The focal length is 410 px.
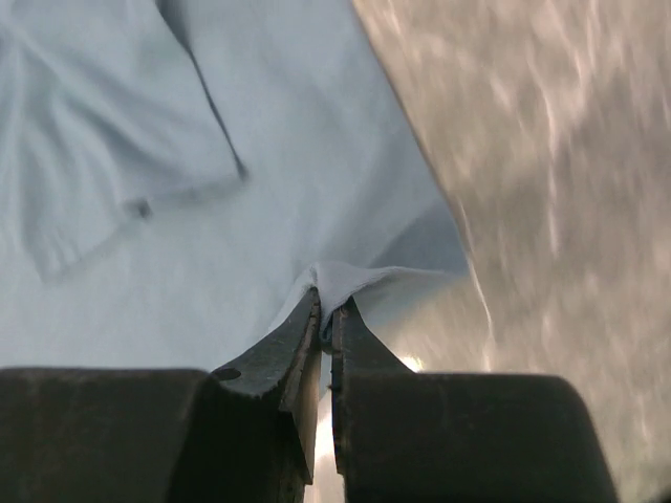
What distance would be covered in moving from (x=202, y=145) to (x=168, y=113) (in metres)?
0.03

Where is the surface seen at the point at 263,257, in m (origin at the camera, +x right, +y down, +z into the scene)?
(-0.049, 0.005, 0.254)

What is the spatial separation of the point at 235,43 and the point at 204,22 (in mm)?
24

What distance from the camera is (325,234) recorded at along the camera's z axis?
24.6 cm

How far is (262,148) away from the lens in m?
0.25

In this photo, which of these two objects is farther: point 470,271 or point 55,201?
point 55,201

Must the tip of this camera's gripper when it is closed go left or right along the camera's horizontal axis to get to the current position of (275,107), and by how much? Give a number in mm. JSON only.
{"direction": "left", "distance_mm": 35}

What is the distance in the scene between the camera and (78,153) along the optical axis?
271 mm

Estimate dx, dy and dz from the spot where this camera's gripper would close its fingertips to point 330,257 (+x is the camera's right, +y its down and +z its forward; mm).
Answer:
(-3, -14, 98)

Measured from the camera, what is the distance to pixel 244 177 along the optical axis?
25.1 centimetres

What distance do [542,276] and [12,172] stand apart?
351mm

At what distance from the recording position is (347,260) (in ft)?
0.81

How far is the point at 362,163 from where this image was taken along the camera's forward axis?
237mm

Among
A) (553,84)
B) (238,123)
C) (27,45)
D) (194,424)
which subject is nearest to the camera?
(194,424)

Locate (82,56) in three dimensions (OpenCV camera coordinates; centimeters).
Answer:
(-17.0, -12.6, 26.5)

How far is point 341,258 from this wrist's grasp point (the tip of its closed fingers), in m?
0.10

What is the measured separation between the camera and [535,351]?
23.0cm

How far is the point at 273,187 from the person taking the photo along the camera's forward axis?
9.78 inches

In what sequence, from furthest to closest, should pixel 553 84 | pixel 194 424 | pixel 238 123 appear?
pixel 238 123, pixel 553 84, pixel 194 424

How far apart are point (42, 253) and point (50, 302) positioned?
0.04 m

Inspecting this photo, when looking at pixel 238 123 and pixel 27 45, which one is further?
pixel 27 45

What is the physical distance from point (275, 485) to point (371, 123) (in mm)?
205

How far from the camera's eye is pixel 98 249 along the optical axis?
0.901ft

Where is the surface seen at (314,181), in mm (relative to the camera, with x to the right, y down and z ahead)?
(-18, -40, 244)

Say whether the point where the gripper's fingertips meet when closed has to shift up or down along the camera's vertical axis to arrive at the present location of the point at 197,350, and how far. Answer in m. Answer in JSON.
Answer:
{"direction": "down", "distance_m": 0.048}

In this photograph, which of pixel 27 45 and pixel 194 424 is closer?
pixel 194 424

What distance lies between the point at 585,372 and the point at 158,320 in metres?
0.26
